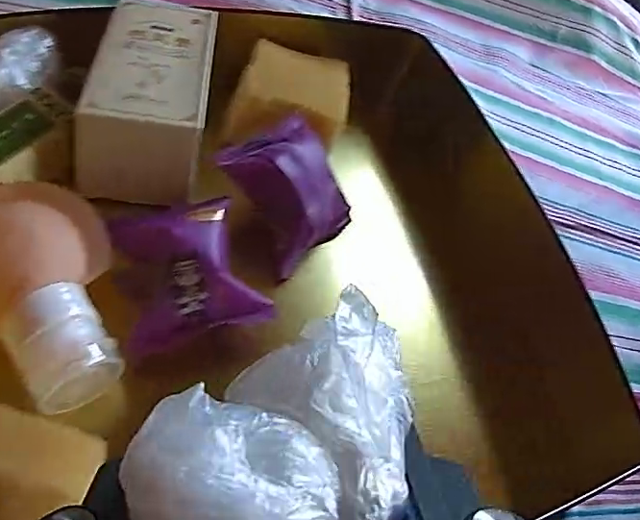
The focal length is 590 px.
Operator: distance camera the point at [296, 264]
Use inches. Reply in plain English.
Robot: 10.3 inches.
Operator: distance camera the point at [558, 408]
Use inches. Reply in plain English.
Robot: 10.0 inches.
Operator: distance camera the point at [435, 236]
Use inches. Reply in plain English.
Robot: 12.5 inches.
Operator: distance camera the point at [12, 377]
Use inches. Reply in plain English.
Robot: 8.0 inches.
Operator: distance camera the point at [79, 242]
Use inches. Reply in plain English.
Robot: 8.3 inches.
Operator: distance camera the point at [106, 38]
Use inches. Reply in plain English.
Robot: 9.7 inches.
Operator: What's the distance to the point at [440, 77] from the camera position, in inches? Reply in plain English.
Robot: 12.9 inches, roughly.
